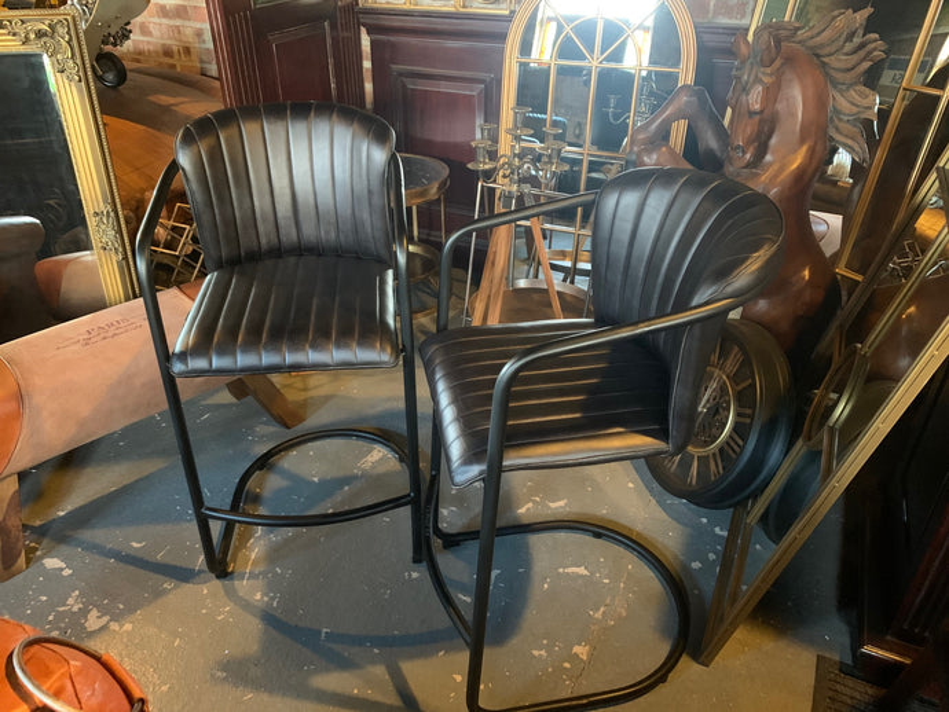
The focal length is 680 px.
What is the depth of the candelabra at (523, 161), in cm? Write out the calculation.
Edge pixels: (517, 105), (517, 206)
Real size: about 29.3 cm
Apparent size = 206 - 105 = 101 px
Distance = focal length * real size / apparent size = 680 * 29.3 / 101 = 197.3 cm
